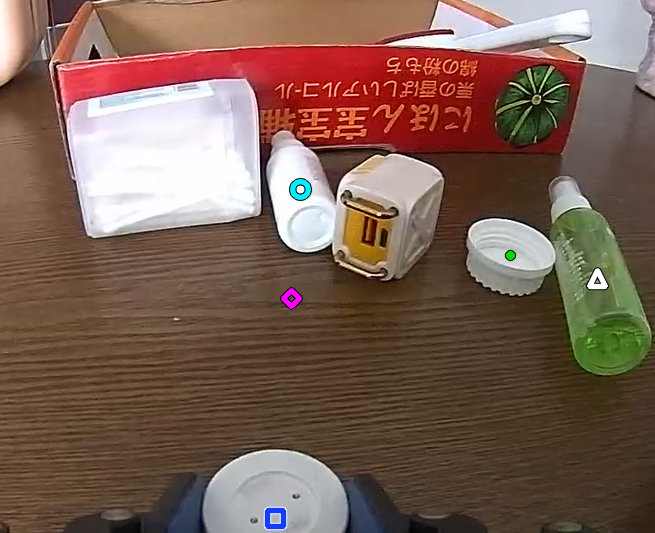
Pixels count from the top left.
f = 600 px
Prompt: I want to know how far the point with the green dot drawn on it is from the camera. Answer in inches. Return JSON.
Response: {"answer_in": 10.0}

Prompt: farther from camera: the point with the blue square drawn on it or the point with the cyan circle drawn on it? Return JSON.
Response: {"answer": "point with the cyan circle drawn on it"}

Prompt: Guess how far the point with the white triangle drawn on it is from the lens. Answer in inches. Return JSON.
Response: {"answer_in": 8.8}

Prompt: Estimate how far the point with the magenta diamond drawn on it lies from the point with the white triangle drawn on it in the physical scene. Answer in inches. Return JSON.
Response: {"answer_in": 4.8}

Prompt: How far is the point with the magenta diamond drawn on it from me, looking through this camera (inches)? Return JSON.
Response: {"answer_in": 9.5}

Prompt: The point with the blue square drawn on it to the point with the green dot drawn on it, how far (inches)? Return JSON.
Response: {"answer_in": 6.3}

